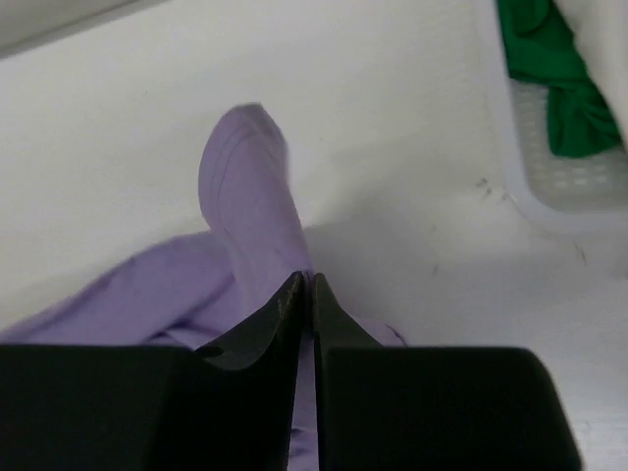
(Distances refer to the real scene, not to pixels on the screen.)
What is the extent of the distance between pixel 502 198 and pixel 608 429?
0.201 m

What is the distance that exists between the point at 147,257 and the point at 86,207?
0.356 feet

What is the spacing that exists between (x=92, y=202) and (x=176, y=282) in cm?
15.1

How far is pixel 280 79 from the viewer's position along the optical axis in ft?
1.307

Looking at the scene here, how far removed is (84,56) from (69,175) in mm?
146

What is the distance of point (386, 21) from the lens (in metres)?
0.382

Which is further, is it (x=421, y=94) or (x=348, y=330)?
(x=421, y=94)

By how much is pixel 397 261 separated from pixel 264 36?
275 mm

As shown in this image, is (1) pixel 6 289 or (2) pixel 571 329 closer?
(2) pixel 571 329

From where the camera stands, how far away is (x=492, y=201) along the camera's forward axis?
0.340m

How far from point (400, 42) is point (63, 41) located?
16.08 inches

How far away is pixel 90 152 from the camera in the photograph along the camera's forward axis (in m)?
0.439

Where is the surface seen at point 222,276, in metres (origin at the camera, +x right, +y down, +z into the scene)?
(-0.096, 0.041, 0.366)

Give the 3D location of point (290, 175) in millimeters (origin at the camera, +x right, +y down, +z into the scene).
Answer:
(-32, -57, 384)

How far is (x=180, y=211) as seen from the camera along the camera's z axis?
0.405 m

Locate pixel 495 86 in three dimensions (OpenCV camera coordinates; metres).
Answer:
(0.153, -0.130, 0.340)

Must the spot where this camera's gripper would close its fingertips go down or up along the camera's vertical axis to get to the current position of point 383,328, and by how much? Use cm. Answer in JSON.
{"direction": "down", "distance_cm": 6.6}

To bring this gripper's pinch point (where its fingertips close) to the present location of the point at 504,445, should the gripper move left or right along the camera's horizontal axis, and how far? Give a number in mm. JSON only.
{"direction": "right", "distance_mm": 20}

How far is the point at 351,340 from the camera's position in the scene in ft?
0.275

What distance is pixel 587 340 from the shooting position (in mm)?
312

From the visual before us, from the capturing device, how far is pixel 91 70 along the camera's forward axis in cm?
45.3

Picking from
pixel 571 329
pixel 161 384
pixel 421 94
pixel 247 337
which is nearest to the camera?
pixel 161 384

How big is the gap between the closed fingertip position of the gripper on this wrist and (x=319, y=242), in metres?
0.220

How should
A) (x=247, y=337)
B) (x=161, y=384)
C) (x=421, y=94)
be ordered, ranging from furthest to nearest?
(x=421, y=94) → (x=247, y=337) → (x=161, y=384)

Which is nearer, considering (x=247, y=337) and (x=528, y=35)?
(x=247, y=337)

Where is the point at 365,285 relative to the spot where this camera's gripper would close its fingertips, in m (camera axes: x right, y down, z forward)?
(0.045, 0.029, 0.206)

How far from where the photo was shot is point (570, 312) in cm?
31.7
